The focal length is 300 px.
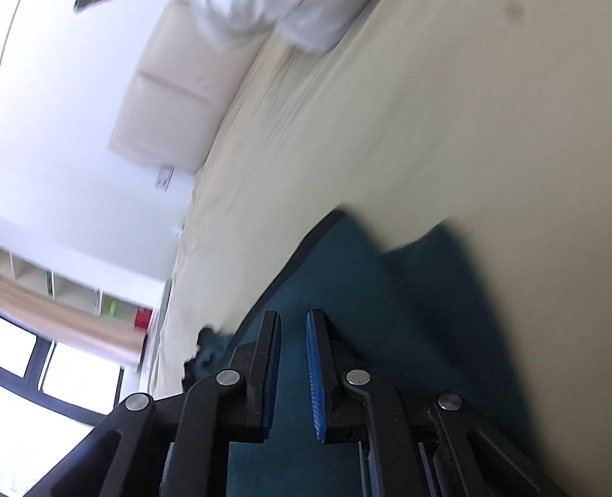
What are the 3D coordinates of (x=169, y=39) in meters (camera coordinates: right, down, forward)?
(-0.694, -1.082, 1.147)

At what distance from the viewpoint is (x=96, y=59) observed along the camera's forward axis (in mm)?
1264

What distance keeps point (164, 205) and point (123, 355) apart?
4.742 feet

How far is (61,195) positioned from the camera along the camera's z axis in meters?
1.75

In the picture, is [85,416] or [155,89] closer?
[155,89]

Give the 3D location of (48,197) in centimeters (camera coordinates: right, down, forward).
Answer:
(-203.0, -39.9, 169.0)

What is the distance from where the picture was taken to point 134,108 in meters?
1.45

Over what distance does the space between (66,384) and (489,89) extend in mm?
3150

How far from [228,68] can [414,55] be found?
58.32 inches

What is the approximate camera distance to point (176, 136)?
1.59 meters

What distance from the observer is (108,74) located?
137.5 cm

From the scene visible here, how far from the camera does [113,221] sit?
1.99m

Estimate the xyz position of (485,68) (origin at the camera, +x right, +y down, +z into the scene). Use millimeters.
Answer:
(73, -71, 87)

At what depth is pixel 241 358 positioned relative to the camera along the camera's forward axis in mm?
91

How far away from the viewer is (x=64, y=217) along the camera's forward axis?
177.2 centimetres

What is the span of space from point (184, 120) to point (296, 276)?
5.553 feet

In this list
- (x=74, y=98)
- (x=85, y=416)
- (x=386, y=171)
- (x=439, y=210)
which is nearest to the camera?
(x=439, y=210)

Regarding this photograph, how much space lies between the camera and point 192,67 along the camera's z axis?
1271mm

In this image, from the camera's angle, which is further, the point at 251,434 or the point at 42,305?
the point at 42,305

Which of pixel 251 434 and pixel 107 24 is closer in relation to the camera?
pixel 251 434

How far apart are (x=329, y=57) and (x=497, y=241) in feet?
0.93

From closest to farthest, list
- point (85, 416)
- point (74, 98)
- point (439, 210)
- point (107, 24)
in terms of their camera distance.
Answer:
point (439, 210) → point (107, 24) → point (74, 98) → point (85, 416)

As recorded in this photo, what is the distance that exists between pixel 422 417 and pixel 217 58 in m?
1.61
